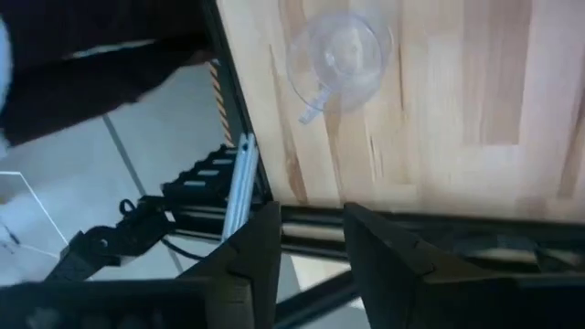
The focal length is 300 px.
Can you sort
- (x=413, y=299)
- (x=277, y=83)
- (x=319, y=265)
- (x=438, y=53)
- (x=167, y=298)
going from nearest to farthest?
(x=167, y=298) < (x=413, y=299) < (x=438, y=53) < (x=277, y=83) < (x=319, y=265)

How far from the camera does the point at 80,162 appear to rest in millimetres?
1995

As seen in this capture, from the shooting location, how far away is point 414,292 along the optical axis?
0.202 ft

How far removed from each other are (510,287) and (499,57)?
0.862 feet

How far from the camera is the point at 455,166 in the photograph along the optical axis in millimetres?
292

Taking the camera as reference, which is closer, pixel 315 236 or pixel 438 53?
pixel 438 53

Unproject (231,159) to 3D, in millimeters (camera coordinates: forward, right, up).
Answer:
(549, -109, 8)

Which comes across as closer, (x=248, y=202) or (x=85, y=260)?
(x=248, y=202)

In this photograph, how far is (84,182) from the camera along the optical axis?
2.093 metres

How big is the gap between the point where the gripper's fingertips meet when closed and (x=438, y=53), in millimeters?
217

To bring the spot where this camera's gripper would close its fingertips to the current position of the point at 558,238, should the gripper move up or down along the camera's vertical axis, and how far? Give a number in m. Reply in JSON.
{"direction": "down", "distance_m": 0.049}

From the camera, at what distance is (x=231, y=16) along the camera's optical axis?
0.312 m

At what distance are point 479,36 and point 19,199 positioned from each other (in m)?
3.521

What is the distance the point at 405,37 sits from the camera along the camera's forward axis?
258 millimetres

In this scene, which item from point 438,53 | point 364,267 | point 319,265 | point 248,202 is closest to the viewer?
point 364,267

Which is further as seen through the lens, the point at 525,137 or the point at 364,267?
the point at 525,137

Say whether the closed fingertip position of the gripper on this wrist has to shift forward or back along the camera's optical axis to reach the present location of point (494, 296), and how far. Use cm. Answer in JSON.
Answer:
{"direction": "back", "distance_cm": 6.8}

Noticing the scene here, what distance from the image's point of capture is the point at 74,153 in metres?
1.974

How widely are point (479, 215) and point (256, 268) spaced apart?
31.9cm

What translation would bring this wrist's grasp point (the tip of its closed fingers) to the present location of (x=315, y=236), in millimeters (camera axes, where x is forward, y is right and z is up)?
(292, 23, -79)

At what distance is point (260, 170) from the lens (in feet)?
1.286

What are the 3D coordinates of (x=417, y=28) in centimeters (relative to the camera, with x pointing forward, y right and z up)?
(25.1, 10.8, 11.5)

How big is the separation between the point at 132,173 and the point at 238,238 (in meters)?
1.960

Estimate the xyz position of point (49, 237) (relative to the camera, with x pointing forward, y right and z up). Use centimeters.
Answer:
(271.8, -222.8, -67.9)

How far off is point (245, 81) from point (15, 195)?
10.910ft

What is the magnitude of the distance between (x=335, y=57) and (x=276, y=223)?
24.0cm

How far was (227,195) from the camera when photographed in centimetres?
45.8
